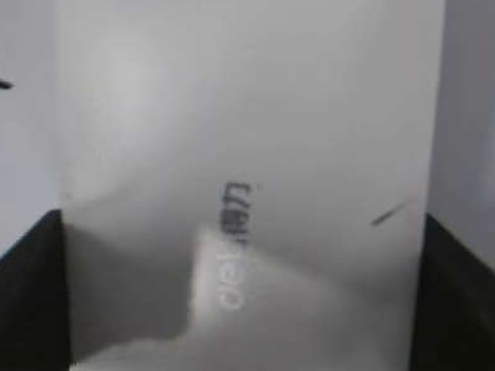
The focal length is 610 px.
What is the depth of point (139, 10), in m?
0.092
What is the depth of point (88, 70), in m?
0.096
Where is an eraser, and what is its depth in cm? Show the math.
Location: (242, 142)
Endpoints: (64, 140), (431, 142)
Span in pixels = sqrt((431 - 64)^2 + (142 - 140)^2) = 367 px
Real span: about 5.8 cm
Depth = focal length * real span / span in pixels = 610 * 5.8 / 367 = 9.6 cm
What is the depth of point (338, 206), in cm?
9.6
